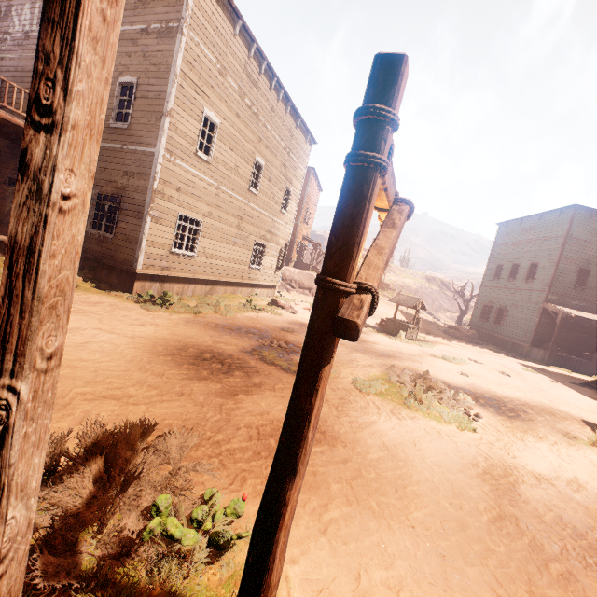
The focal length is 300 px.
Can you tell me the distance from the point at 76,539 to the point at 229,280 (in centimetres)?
1392

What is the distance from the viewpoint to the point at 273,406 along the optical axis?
497 centimetres

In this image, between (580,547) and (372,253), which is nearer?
(372,253)

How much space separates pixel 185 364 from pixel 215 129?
10245 millimetres

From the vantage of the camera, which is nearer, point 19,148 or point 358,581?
point 358,581

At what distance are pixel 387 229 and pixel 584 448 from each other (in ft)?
25.7

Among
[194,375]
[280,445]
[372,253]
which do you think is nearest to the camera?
[280,445]

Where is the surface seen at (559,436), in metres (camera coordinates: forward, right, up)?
(6.72, 5.87, -3.10)

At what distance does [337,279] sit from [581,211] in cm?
2783

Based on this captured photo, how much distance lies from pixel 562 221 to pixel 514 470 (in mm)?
24157

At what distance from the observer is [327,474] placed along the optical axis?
358 cm

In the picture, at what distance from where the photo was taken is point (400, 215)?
2195mm

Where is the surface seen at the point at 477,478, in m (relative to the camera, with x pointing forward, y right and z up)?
(4.30, 2.58, -2.59)

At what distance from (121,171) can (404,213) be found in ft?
37.8

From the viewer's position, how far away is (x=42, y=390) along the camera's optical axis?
1.11m

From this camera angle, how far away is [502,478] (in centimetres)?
445

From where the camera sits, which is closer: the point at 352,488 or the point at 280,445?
the point at 280,445

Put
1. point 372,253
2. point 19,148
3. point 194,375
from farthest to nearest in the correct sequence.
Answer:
point 19,148 > point 194,375 > point 372,253

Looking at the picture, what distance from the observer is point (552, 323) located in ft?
70.0

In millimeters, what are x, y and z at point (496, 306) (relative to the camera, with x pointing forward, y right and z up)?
(26109, 17338, -694)

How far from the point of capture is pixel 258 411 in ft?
15.4

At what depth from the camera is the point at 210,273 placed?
14031mm

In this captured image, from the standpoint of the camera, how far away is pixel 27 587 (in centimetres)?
183
